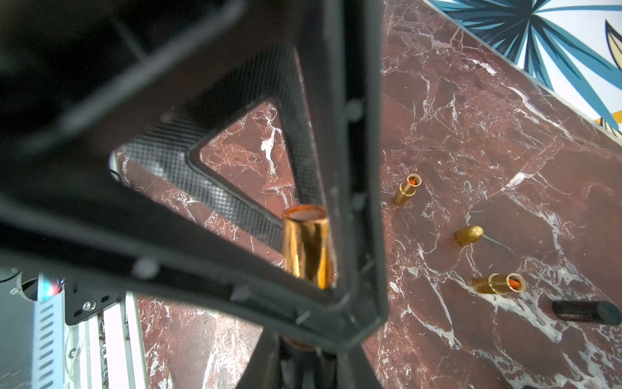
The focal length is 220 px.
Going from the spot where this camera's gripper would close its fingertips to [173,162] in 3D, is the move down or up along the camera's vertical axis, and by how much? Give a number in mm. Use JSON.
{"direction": "up", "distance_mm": 60}

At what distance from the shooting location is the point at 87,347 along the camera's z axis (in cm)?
27.6

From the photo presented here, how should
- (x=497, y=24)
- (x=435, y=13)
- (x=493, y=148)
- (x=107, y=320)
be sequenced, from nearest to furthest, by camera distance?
(x=107, y=320) < (x=493, y=148) < (x=497, y=24) < (x=435, y=13)

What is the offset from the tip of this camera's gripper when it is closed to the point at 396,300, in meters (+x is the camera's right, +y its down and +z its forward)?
(0.111, 0.074, 0.173)

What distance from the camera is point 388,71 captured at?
0.418 metres

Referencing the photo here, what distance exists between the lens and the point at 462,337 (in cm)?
24.8

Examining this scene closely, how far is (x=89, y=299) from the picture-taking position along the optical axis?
0.959 ft

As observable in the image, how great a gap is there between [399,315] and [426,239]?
9.8 centimetres

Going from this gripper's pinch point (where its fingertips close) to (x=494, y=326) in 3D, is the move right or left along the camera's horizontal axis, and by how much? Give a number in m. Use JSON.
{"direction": "right", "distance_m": 0.216}

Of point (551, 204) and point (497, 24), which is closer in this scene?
point (551, 204)

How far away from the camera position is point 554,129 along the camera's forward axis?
0.339 m

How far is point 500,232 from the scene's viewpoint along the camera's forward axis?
289 mm

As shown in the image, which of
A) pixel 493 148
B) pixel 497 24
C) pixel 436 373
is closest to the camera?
pixel 436 373

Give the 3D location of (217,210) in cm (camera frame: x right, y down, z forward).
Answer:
(-3.2, 0.6, 8.0)

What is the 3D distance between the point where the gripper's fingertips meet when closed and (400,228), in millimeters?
245

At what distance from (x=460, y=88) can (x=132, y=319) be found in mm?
609

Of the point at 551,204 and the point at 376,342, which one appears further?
the point at 551,204

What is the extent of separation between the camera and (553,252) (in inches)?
10.78

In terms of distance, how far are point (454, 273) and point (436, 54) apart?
0.381m

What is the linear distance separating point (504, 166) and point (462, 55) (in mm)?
228

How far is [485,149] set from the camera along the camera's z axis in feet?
1.105

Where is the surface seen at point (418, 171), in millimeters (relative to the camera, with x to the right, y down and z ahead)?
(172, -29, 333)

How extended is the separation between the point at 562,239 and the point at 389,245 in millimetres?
215

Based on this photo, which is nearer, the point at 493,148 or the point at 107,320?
the point at 107,320

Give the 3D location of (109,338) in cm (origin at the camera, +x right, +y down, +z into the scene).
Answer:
(-25.2, 17.6, 28.0)

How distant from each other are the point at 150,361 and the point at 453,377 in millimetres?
351

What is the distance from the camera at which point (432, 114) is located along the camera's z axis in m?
0.371
